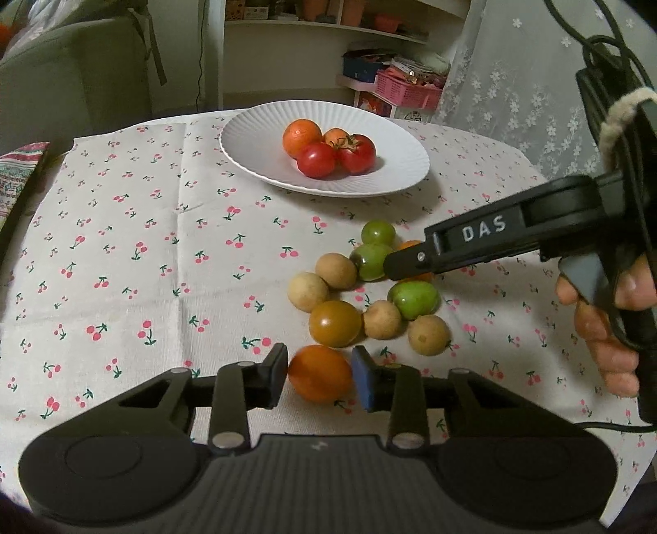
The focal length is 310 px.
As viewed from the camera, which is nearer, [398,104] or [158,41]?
[158,41]

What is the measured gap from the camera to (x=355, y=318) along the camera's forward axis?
7.21 inches

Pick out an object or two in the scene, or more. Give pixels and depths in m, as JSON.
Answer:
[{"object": "plate", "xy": [255, 156], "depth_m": 0.272}]

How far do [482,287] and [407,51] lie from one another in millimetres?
1426

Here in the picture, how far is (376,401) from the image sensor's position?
0.101 metres

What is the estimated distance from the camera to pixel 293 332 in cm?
19.2

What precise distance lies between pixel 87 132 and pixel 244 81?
1007 mm

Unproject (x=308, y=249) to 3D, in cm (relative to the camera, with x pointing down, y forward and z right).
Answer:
(-2.5, 24.0, -0.9)

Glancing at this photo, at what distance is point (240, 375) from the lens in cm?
9.4

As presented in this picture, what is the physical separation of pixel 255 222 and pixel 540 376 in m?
0.268

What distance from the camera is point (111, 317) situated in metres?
0.177

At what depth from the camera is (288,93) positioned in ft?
3.996

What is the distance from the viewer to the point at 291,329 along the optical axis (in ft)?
0.634

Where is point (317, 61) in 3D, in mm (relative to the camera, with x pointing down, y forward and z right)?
(-1001, 1139, -13)

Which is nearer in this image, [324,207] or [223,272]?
[223,272]

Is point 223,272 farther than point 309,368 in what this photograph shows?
Yes

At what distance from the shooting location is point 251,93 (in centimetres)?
114.2

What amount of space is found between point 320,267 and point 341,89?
1.438 m
